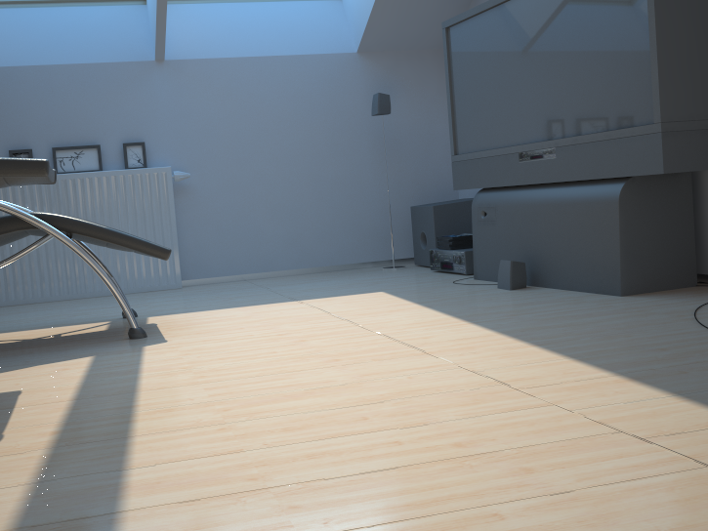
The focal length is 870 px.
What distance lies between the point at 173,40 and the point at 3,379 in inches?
137

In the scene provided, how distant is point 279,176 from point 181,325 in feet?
7.52

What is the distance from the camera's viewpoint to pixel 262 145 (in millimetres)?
5849

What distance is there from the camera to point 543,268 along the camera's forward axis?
417 cm

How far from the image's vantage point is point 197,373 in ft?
8.70

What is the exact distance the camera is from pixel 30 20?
18.2 ft

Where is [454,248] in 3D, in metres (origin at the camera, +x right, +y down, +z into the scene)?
(0.59, -0.10, 5.18)

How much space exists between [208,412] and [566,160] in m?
2.43

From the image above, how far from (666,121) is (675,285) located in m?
0.75

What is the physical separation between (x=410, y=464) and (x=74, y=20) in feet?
16.0

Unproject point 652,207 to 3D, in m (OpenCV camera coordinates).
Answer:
(1.25, -0.24, 3.71)

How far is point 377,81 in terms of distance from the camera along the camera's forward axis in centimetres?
606

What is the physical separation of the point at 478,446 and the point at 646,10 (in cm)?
238

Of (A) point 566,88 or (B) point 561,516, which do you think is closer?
(B) point 561,516

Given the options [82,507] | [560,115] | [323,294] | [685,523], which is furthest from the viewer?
[323,294]

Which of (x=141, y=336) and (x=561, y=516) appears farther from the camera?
(x=141, y=336)

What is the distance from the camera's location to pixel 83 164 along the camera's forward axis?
5.47m

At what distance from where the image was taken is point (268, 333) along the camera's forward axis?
3.37 meters

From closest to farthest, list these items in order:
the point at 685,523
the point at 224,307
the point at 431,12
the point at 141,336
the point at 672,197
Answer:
the point at 685,523, the point at 141,336, the point at 672,197, the point at 224,307, the point at 431,12

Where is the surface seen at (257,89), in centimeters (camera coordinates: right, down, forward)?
(-66, -119, 582)

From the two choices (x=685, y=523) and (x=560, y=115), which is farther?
(x=560, y=115)

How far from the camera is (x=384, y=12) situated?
568 cm

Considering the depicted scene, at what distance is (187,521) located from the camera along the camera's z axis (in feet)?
4.57
